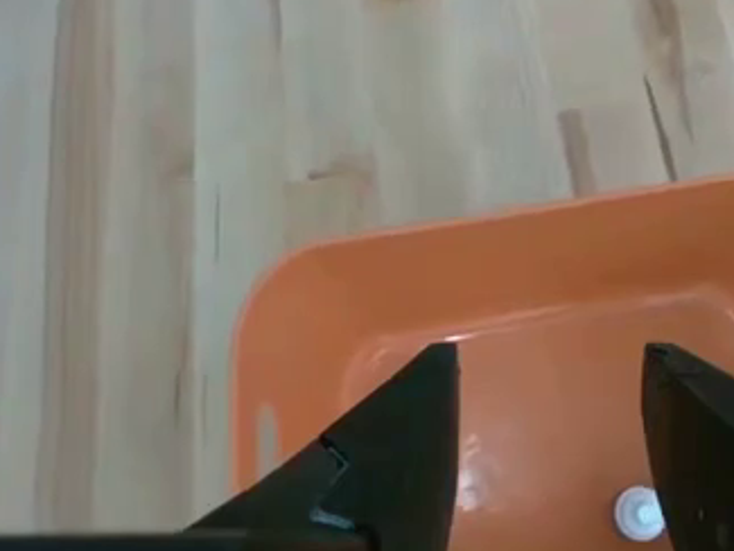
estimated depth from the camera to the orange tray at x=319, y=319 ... 28.6 cm
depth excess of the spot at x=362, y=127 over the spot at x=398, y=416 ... 27.9 cm
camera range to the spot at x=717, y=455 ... 8.0 cm
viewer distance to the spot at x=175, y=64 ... 39.9 cm
